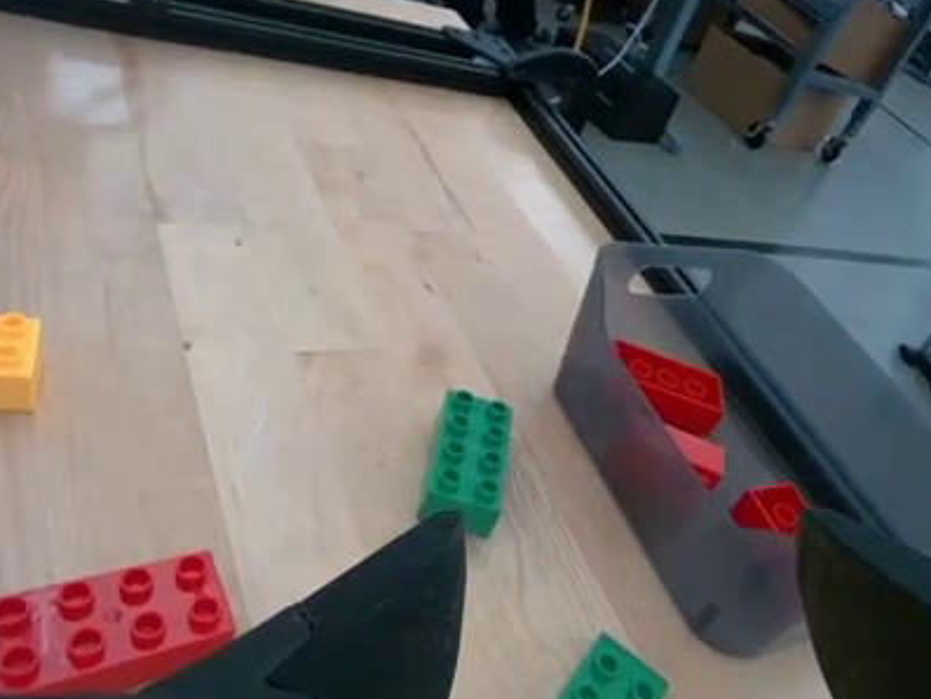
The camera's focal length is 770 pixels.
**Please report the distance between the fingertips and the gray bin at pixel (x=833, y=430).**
32.7 cm.

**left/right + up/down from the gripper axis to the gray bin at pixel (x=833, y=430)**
Right by 13.7 cm and down by 9.7 cm.

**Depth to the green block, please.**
31.9 cm.

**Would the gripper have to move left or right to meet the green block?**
Left.

